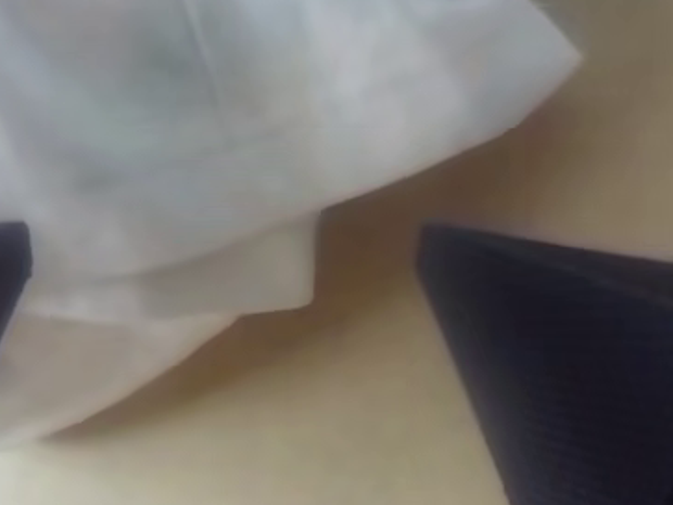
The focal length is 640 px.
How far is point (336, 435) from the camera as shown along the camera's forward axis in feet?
0.627

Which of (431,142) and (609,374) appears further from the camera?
(431,142)

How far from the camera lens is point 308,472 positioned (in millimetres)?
191

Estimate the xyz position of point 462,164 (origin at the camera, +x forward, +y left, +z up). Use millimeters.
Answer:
(191, -39, 25)

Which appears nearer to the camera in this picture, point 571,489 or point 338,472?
point 571,489

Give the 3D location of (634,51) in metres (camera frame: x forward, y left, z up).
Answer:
(0.183, -0.099, 0.058)

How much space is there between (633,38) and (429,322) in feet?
0.361

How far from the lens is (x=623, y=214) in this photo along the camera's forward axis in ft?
0.594

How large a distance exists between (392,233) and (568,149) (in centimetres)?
6.0

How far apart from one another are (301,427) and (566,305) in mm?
132

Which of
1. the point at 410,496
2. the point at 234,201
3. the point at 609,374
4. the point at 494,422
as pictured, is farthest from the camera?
the point at 410,496

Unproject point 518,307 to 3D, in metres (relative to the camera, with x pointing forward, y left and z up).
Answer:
(0.087, -0.025, -0.009)

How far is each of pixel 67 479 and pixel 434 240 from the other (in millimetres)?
167

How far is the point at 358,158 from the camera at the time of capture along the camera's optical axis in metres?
0.129

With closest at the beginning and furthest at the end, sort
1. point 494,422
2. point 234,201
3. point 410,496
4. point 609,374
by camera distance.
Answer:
1. point 609,374
2. point 494,422
3. point 234,201
4. point 410,496

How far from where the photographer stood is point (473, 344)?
101 millimetres

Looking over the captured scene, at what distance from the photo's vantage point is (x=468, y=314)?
4.01 inches

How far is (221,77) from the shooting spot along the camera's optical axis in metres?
0.124

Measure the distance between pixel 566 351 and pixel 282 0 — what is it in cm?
8.9

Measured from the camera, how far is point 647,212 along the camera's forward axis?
179 millimetres

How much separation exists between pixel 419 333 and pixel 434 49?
91 mm

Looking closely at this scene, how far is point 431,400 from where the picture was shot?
0.614 feet

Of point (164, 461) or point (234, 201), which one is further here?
point (164, 461)
